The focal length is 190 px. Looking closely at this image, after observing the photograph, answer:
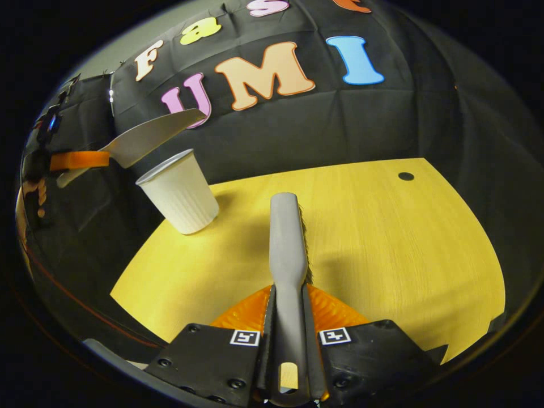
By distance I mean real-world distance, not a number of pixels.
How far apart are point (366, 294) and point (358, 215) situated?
10.75 inches

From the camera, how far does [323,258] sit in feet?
1.28

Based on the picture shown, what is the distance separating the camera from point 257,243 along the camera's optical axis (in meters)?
0.50

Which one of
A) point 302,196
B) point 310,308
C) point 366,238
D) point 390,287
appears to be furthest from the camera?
point 302,196

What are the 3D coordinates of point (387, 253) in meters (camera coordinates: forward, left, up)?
(0.336, -0.259, -0.126)

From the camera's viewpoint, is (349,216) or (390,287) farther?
(349,216)

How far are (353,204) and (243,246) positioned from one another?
1.199ft

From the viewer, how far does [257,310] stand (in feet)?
0.31

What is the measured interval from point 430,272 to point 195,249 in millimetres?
664

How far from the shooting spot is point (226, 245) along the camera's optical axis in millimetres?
531

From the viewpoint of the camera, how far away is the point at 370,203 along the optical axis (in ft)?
1.66

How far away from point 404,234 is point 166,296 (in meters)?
0.68

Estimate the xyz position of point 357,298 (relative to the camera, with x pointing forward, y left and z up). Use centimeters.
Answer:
(27.3, -15.8, -20.4)

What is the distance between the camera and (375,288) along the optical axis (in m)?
0.28

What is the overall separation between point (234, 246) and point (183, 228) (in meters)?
0.23

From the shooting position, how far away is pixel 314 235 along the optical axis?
0.47 m

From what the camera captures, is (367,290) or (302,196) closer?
(367,290)

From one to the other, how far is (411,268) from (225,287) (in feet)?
1.41

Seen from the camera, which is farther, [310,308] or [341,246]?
[341,246]

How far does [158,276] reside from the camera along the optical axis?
47.5 centimetres

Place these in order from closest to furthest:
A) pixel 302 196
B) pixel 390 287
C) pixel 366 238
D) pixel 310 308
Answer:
pixel 310 308 → pixel 390 287 → pixel 366 238 → pixel 302 196

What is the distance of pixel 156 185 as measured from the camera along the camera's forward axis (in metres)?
0.49

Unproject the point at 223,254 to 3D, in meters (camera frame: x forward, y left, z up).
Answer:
(0.497, 0.143, -0.166)
